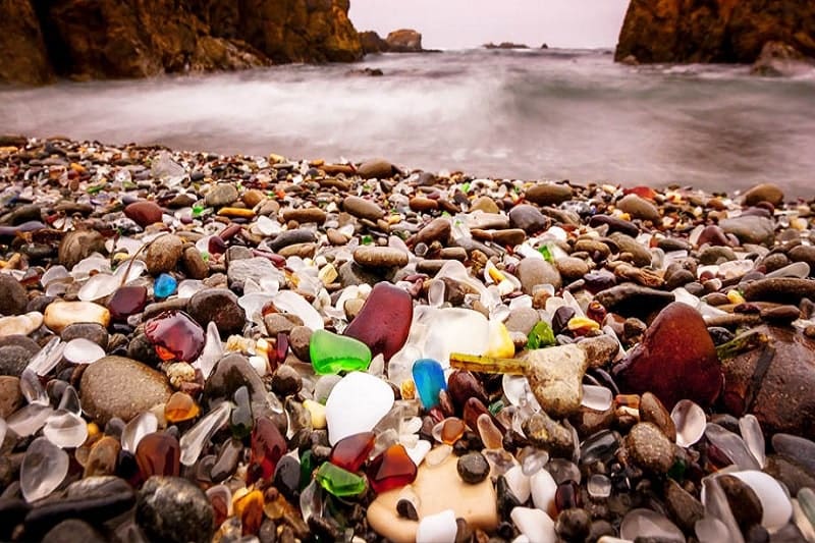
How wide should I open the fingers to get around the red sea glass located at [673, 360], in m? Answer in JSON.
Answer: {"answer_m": 0.030}
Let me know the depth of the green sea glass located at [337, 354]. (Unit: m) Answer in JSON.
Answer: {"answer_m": 0.164}
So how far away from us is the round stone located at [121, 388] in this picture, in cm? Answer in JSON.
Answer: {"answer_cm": 14.7}
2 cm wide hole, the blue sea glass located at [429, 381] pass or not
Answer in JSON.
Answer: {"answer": true}
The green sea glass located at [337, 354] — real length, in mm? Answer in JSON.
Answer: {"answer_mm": 20}
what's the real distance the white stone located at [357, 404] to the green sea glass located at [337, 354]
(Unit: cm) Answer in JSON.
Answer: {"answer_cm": 2.2}
